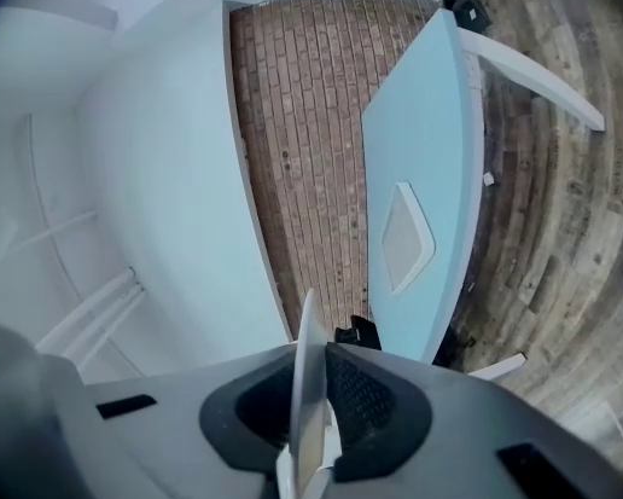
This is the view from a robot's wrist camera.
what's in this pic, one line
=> A sideways fisheye view from a gripper, showing a light blue table in a room with a brick wall and wood-plank floor.
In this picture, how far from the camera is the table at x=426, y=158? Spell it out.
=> Thirty-five centimetres
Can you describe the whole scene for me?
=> A wrist or gripper camera looks sideways into a room with a brick wall, a large pale panel and a wood-plank floor. A light blue table with white legs stands by the wall, with a pale rounded-corner tray-like item on top. The gripper fills the bottom of the view, with a thin, pale, flat item between its dark fingers.
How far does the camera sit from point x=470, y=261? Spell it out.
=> One hundred eleven centimetres
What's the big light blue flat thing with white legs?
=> It's a table.
